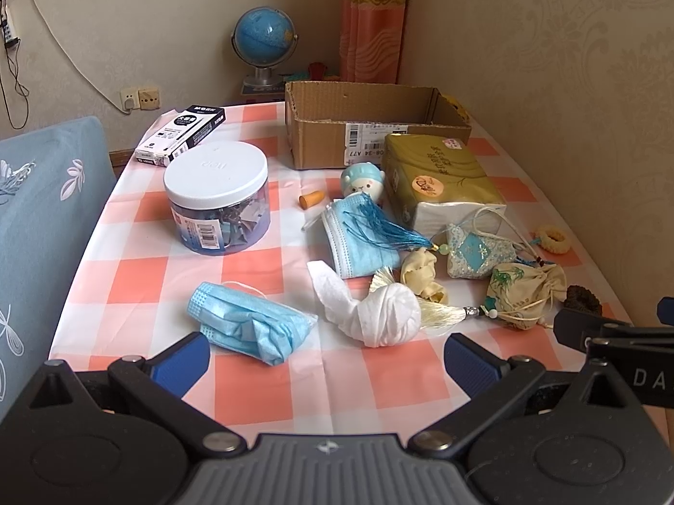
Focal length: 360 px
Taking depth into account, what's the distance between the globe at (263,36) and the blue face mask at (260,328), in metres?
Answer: Roughly 1.061 metres.
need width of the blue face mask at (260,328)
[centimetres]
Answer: I'd estimate 4.3 centimetres.
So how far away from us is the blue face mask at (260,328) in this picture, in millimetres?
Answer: Depth: 236 millimetres.
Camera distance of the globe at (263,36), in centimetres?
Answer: Roughly 98.6 centimetres.
